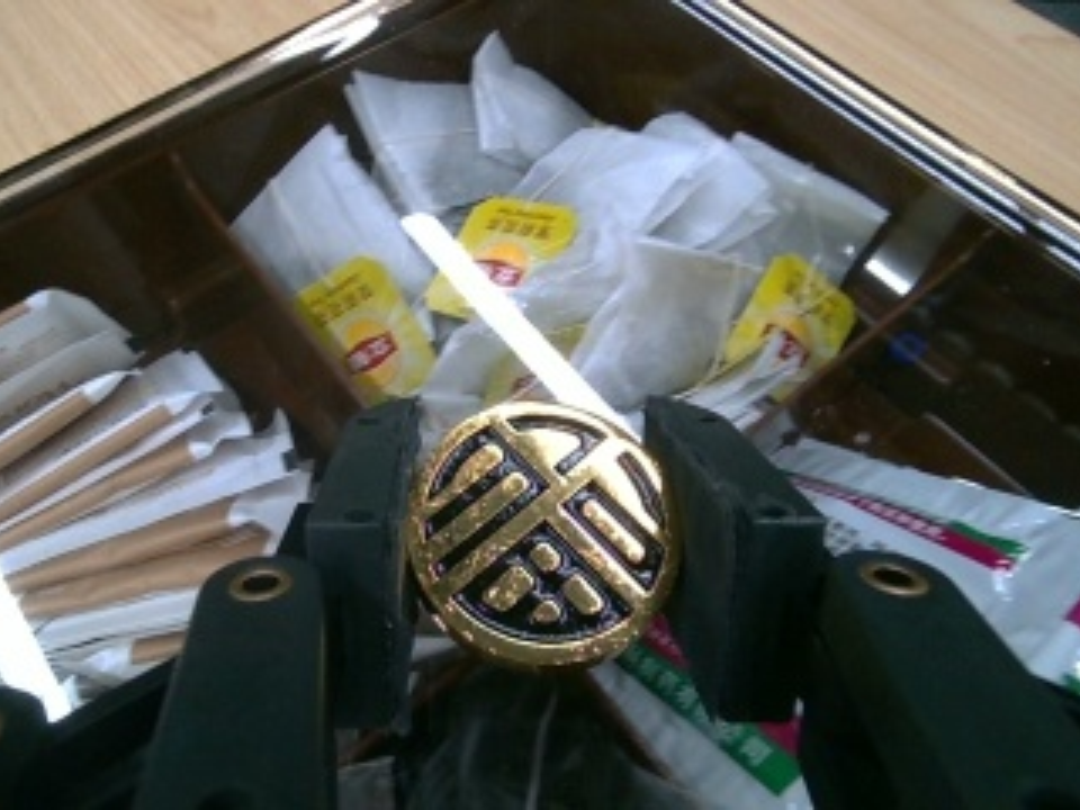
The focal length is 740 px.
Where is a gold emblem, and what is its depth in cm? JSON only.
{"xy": [534, 524], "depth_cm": 8.0}
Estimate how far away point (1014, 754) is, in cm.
4.7
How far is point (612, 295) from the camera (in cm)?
14.8
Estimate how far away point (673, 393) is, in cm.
15.3
